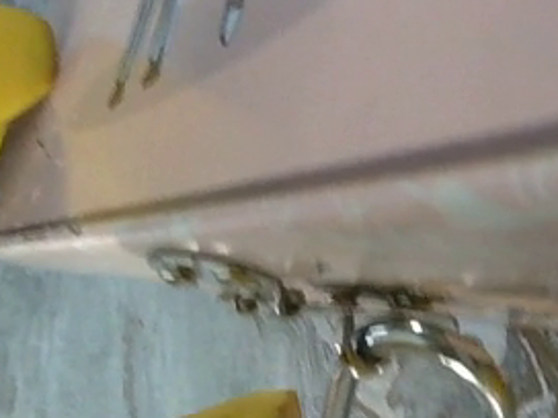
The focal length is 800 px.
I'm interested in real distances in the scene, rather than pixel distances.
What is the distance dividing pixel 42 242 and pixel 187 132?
0.051 meters

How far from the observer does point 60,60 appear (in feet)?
0.530

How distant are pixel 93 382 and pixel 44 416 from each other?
0.071 meters

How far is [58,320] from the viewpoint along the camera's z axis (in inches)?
18.28

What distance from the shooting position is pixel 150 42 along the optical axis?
0.111m

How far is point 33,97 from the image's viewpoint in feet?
0.522

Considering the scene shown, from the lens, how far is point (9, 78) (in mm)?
155

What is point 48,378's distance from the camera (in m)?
0.452

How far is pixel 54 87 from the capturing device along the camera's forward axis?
0.158 m

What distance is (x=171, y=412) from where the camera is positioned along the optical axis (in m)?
0.295

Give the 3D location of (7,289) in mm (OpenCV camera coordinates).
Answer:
(-186, 54, 616)

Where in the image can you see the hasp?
(241,283)

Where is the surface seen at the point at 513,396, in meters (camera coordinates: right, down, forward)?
(0.044, 0.035, 0.149)
